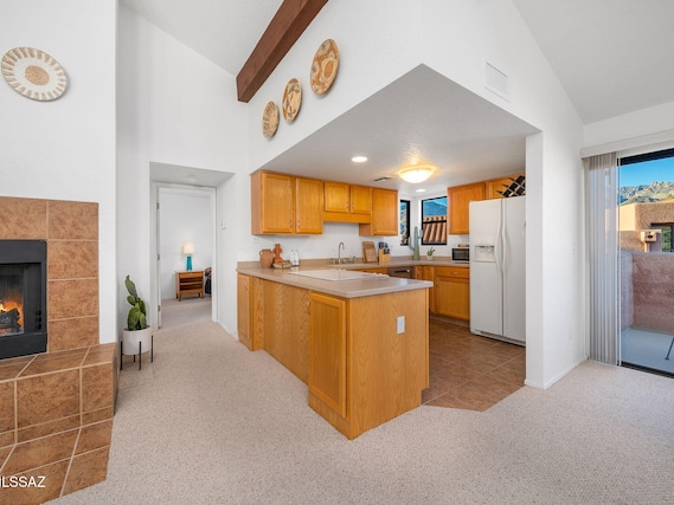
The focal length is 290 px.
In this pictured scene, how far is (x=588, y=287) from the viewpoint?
3.01 metres

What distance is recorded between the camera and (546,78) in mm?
2495

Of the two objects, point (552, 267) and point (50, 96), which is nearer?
point (50, 96)

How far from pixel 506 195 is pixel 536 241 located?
154cm

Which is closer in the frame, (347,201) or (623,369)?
(623,369)

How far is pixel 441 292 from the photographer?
14.6 ft

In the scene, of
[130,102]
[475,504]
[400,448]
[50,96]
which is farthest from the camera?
[130,102]

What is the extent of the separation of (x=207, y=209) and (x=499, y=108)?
255 inches

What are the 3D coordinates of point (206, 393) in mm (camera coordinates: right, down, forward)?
(-1043, 1119, 2237)

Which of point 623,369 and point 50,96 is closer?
point 50,96

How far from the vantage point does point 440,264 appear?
4459mm

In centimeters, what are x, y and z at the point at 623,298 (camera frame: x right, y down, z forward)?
(299, 48, 322)

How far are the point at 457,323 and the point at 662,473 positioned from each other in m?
2.78

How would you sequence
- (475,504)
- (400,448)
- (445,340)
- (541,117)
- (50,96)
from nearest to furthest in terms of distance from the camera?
(475,504), (400,448), (50,96), (541,117), (445,340)

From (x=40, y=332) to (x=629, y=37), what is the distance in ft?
15.4

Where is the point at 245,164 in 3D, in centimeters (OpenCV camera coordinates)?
(-118, -112, 363)

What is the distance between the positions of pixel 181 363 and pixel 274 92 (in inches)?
115

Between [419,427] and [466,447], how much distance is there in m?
0.27

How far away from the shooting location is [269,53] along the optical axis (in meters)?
2.74

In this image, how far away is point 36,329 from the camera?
195 centimetres

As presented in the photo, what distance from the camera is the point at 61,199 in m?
2.03

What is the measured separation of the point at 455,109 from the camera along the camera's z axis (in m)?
2.03

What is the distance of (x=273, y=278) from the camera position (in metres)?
2.66
